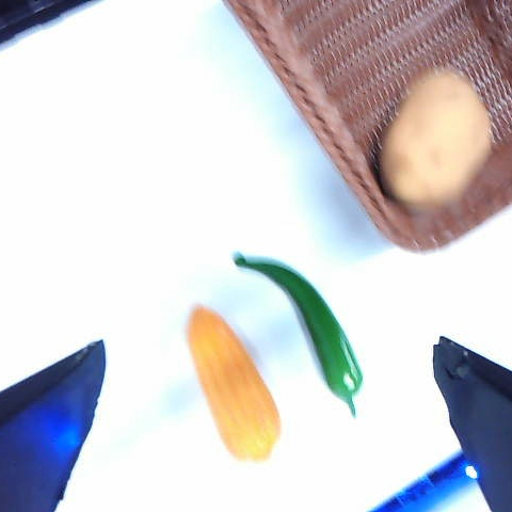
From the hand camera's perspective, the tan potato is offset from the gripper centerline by 2.4 centimeters up.
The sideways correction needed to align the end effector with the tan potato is 14.8 centimeters to the right.
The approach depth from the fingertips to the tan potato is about 27.7 centimeters.
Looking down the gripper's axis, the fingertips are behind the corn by 18.7 centimeters.
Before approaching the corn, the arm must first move 2.1 centimeters to the left and 16.2 centimeters down.
